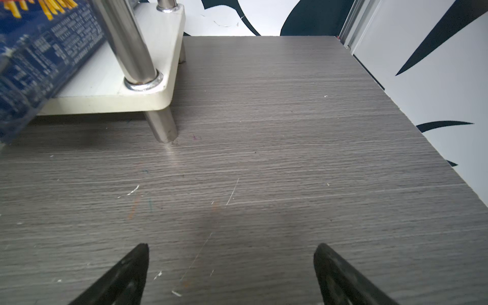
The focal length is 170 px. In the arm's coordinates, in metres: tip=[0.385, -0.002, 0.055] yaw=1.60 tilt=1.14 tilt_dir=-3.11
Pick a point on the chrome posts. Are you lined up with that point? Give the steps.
Chrome posts: at (129, 39)
Where the gripper would land if lowered vertically: (236, 263)
Offset right in the image ≈ -0.074 m
Offset up in the image ≈ 0.110 m
Image right, in the arm's axes = (cos(yaw), sin(yaw)) = (cos(1.60), sin(1.60)) = (-0.029, 1.000)
Image up, in the arm's axes = (-sin(yaw), cos(yaw)) = (-1.000, -0.029)
Move = offset right × image right + offset up × image up = -0.074 × (-0.029, 1.000) + 0.110 × (-1.000, -0.029) = (-0.108, -0.077) m
New position = tip + move = (0.385, -0.002) + (-0.108, -0.077) = (0.277, -0.079) m
Distance to move = √((-0.108)² + (-0.077)²) = 0.133 m
Lined up (within 0.02 m)? 0.133 ≥ 0.02, so no
